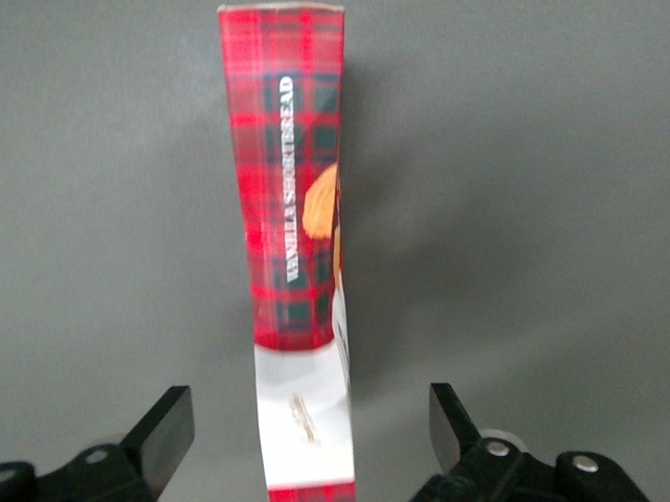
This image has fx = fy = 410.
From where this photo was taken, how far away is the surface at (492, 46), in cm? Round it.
about 21 cm

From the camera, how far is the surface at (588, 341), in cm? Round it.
about 27 cm

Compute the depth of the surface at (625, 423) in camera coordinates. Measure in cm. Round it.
about 29 cm

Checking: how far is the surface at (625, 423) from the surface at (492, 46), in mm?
about 276 mm

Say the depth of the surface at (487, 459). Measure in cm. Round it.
about 10 cm

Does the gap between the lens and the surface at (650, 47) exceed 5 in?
yes

